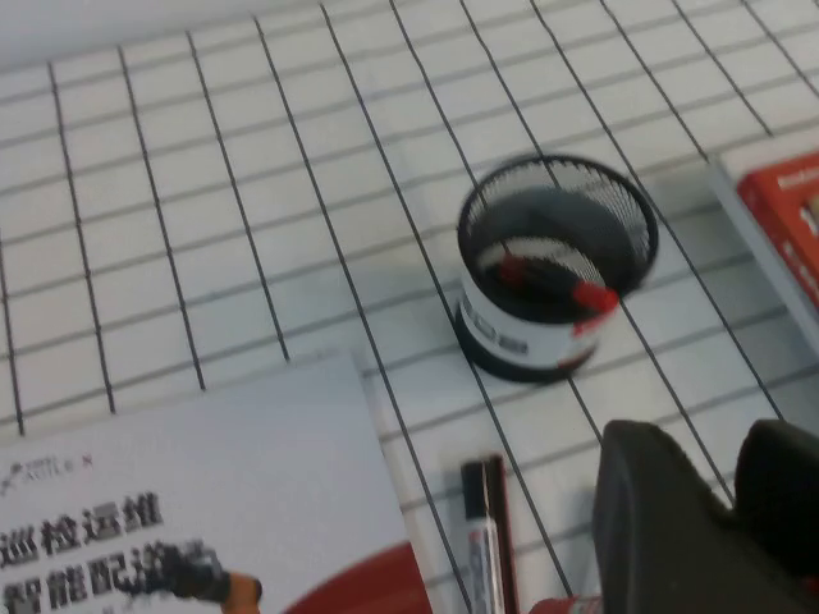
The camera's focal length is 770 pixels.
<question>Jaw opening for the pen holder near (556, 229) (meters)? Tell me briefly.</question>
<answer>About 0.079 m, judging by the image.</answer>
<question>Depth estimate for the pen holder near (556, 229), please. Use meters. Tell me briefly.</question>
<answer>About 0.418 m.</answer>
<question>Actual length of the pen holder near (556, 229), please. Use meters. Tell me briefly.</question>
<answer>I'd say 0.116 m.</answer>
